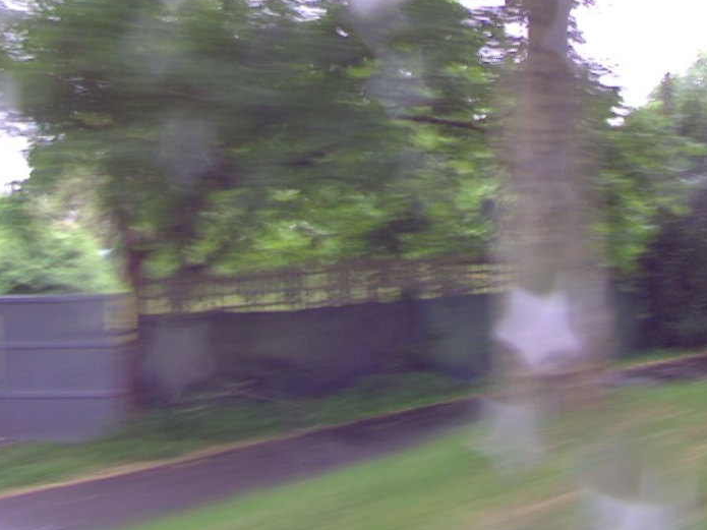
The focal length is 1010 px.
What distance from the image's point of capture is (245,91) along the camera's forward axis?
1097 centimetres

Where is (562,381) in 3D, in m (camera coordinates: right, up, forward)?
(2.97, -1.60, 14.64)

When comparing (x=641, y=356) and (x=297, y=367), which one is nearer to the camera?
(x=297, y=367)

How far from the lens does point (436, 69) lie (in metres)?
14.9

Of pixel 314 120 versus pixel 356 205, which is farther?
pixel 356 205

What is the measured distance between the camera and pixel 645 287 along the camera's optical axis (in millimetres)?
18703

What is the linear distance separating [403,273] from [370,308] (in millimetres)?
927

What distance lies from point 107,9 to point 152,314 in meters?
3.84

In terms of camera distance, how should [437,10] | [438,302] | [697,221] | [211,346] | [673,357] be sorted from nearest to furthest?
[437,10], [211,346], [438,302], [673,357], [697,221]

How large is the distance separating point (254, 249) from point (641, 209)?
7744mm

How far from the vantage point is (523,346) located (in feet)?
22.3

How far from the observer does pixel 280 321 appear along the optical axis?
13.7 m

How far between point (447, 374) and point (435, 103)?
3.84m

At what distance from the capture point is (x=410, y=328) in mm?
15004

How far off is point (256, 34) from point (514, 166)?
7.90 m

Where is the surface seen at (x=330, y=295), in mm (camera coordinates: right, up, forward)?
(-337, -415, 14448)

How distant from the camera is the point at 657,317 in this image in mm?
19095

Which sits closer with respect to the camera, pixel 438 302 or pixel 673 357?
pixel 438 302

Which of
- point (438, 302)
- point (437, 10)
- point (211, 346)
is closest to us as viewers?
point (437, 10)

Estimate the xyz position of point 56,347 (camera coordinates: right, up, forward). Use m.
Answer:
(-3.75, -1.00, 12.73)

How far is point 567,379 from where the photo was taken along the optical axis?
14849mm

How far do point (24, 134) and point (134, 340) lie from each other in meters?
3.15

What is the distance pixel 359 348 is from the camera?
14459 millimetres
